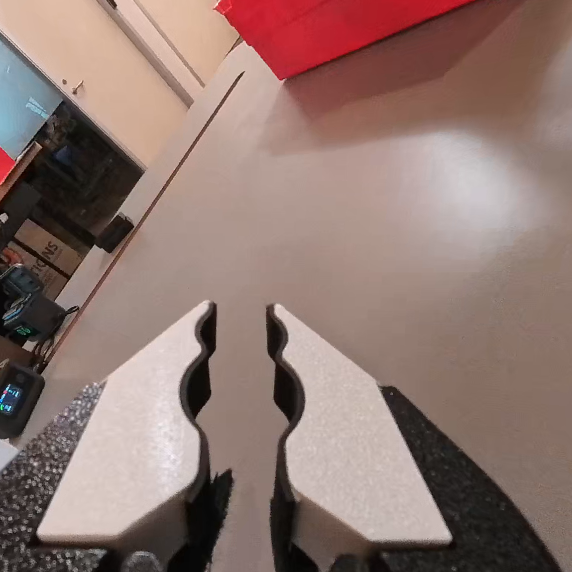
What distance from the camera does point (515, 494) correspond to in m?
0.122

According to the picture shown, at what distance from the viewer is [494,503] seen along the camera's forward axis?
68 mm

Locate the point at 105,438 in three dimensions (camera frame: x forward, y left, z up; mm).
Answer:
(72, 36, -31)

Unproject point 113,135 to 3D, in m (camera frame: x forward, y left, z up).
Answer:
(3.960, 1.682, 1.393)

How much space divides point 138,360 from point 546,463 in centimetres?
12.5

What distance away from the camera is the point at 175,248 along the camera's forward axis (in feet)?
1.405

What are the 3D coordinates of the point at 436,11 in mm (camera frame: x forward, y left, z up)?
(358, -110, 201)

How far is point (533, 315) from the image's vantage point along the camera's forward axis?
15.8 centimetres

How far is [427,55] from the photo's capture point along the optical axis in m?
0.338

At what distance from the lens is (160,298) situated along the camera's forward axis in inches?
14.73

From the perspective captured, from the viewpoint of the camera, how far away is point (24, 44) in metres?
3.514

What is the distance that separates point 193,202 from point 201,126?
238mm

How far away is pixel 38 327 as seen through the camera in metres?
0.512

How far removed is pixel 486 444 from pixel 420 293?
0.077 meters

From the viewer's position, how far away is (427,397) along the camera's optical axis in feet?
0.523
